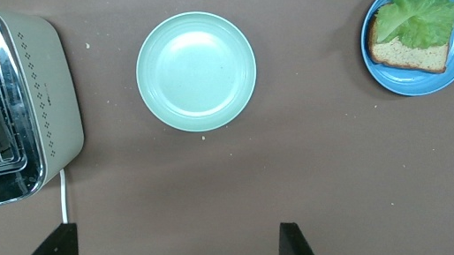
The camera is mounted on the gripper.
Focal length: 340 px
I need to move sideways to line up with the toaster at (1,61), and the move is 0.23m to the left.
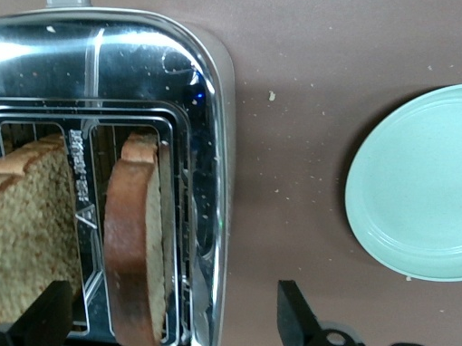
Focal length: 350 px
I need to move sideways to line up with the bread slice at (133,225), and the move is 0.02m to the left.
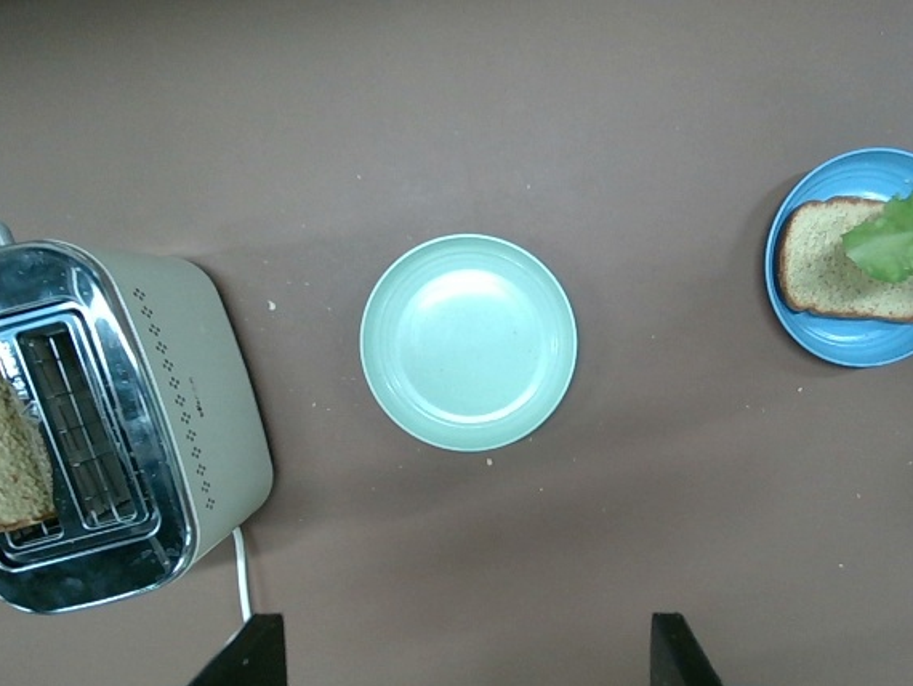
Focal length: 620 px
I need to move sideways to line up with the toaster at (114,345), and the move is 0.25m to the left.
